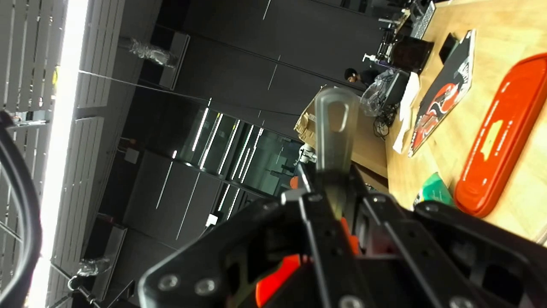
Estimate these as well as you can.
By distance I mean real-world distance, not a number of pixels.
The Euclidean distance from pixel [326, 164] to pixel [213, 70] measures 5.2 metres.
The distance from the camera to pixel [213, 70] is 5.1 metres.
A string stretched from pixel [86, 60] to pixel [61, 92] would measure 0.5 metres.
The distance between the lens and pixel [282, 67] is 5.0 metres.
